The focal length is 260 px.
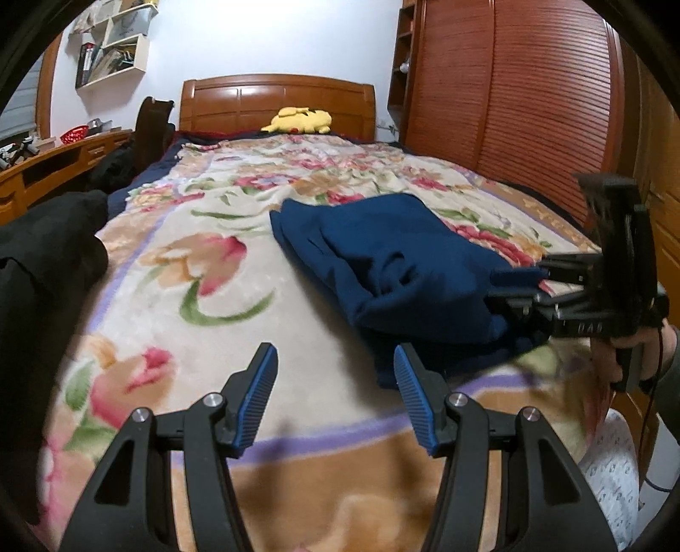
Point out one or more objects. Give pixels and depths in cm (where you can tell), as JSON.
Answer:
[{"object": "yellow plush toy", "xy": [300, 120], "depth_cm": 146.0}, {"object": "slatted wooden wardrobe", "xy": [510, 94], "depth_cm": 76.7}, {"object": "bed", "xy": [283, 170]}, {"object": "wooden headboard", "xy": [276, 102], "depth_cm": 150.1}]

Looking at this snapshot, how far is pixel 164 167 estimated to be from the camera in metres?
0.849

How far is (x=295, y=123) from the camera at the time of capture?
1452 millimetres

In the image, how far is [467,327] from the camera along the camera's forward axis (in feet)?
0.504

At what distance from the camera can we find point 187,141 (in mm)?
1198

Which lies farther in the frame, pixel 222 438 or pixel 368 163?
pixel 368 163

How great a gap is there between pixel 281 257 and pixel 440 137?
4.895ft

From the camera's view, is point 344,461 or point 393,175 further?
point 393,175

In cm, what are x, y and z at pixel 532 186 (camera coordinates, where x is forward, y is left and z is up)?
(83.5, -83.5, 41.0)

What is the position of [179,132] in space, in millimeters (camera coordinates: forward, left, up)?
(1231, 1005, 953)

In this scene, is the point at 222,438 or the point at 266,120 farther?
the point at 266,120

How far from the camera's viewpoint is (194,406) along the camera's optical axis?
6.7 centimetres

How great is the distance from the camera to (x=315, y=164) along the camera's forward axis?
3.019ft

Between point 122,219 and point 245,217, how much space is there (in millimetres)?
283

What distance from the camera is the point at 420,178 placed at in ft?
2.746

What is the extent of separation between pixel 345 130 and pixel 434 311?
1.991 m

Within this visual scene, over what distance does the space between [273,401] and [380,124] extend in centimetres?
232.3

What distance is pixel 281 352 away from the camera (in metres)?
0.197
